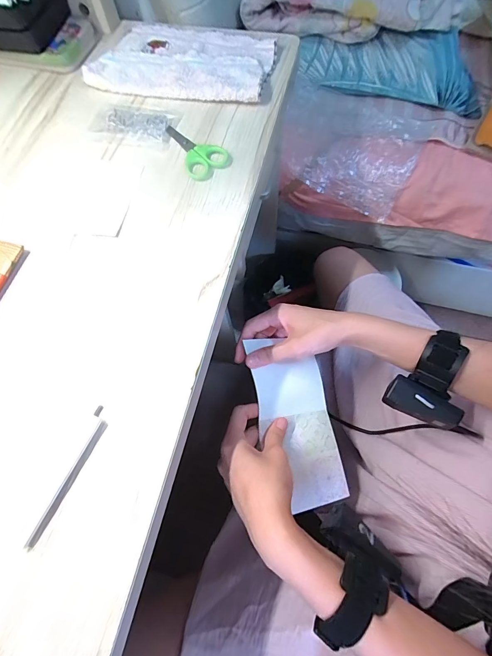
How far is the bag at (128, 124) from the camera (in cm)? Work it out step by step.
Opposite edges: (90, 125), (171, 139)
True span ≈ 9.7 cm
Apparent span = √((171 − 90)² + (139 − 125)²) = 82 px
Focal length ≈ 330 px
Depth = focal length × true span / apparent span = 330 × 9.7 / 82 = 39.0 cm
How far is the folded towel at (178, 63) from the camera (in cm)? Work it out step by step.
Opposite edges: (84, 62), (267, 78)
True span ≈ 23.8 cm
Apparent span = √((267 − 84)² + (78 − 62)²) = 184 px
Depth = focal length × true span / apparent span = 330 × 23.8 / 184 = 42.7 cm
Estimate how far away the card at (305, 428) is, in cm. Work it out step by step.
Opposite edges: (273, 338), (315, 509)
True span ≈ 20.8 cm
Apparent span = √((315 − 273)² + (509 − 338)²) = 176 px
Depth = focal length × true span / apparent span = 330 × 20.8 / 176 = 39.0 cm
